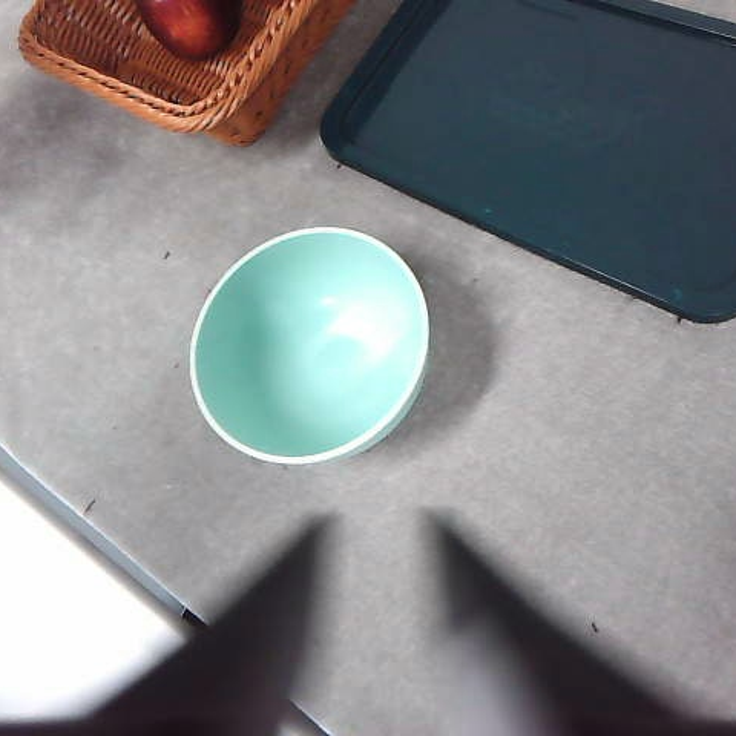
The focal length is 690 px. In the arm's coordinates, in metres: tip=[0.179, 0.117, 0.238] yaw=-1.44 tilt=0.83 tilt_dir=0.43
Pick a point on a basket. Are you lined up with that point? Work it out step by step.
Basket: pixel (246, 95)
Going straight down, the gripper lands at: (520, 617)
Offset right in the image ≈ -0.122 m
Offset up in the image ≈ 0.270 m
Image right, in the arm's axes = (cos(yaw), sin(yaw)) = (cos(-1.44), sin(-1.44)) = (0.130, -0.991)
Image up, in the arm's axes = (-sin(yaw), cos(yaw)) = (0.991, 0.130)
Move = offset right * image right + offset up * image up = -0.122 * (0.130, -0.991) + 0.270 * (0.991, 0.130) = (0.252, 0.156) m
Goal = tip + move = (0.179, 0.117) + (0.252, 0.156) = (0.431, 0.273) m
Length of the move = sqrt(0.252^2 + 0.156^2) = 0.296 m
Lined up (within 0.02 m)? 0.296 >= 0.02, so no
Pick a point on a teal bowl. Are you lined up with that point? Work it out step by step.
Teal bowl: pixel (310, 345)
Going straight down, the gripper lands at: (520, 617)
Offset right in the image ≈ -0.101 m
Offset up in the image ≈ 0.141 m
Image right, in the arm's axes = (cos(yaw), sin(yaw)) = (cos(-1.44), sin(-1.44)) = (0.130, -0.991)
Image up, in the arm's axes = (-sin(yaw), cos(yaw)) = (0.991, 0.130)
Move = offset right * image right + offset up * image up = -0.101 * (0.130, -0.991) + 0.141 * (0.991, 0.130) = (0.127, 0.118) m
Goal = tip + move = (0.179, 0.117) + (0.127, 0.118) = (0.306, 0.235) m
Length of the move = sqrt(0.127^2 + 0.118^2) = 0.173 m
Lined up (within 0.02 m)? 0.173 >= 0.02, so no
